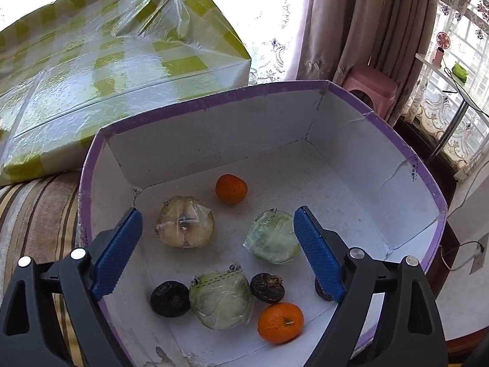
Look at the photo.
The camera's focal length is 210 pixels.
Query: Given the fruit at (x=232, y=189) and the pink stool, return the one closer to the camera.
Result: The fruit.
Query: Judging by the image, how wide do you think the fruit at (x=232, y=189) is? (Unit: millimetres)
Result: 38 millimetres.
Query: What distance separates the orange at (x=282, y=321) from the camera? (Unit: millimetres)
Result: 138 millimetres.
